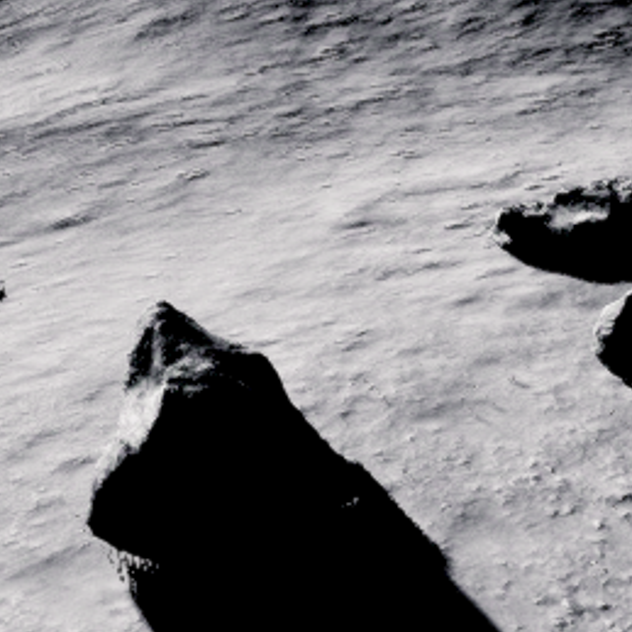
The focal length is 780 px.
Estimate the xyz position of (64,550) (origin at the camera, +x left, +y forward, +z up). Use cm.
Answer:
(301, 883, -281)

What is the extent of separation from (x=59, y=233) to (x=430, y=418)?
1349cm

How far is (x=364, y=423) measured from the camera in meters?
11.2

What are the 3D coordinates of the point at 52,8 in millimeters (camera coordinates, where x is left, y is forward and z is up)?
(15752, 47281, 17875)

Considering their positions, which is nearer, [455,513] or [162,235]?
[455,513]

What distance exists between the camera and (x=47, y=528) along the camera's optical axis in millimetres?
9203

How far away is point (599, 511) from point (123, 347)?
8490 millimetres

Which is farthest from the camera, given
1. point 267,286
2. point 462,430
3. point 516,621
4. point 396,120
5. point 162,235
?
point 396,120

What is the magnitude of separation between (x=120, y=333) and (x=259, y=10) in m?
30.6

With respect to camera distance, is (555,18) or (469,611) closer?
(469,611)

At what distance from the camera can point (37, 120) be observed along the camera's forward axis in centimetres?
3021

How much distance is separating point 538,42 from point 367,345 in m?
25.8

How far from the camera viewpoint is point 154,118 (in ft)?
95.8

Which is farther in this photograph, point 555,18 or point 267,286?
point 555,18

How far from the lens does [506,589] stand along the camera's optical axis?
814 cm

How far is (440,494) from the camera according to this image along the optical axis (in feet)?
31.3

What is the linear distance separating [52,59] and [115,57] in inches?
158

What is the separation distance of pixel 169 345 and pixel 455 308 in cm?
789

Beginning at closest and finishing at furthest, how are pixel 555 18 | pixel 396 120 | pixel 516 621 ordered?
1. pixel 516 621
2. pixel 396 120
3. pixel 555 18

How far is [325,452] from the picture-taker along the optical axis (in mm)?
9311

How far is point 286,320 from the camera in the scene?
14.8 meters

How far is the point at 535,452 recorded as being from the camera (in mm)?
10375

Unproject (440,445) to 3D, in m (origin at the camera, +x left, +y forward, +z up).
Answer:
(-1.64, 10.60, -1.79)
